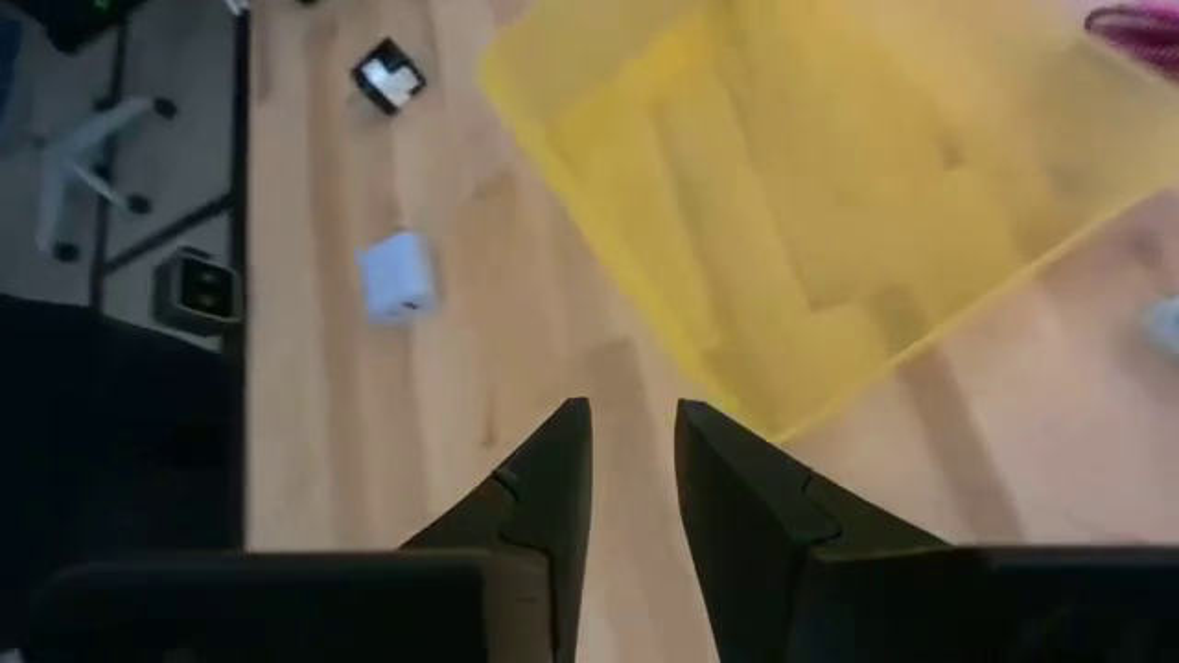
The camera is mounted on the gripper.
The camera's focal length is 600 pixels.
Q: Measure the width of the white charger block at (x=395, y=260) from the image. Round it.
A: Close to 4 centimetres.
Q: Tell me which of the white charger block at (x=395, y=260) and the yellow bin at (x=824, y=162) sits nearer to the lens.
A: The yellow bin, I think.
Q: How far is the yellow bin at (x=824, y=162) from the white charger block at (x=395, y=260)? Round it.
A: Just about 24 centimetres.
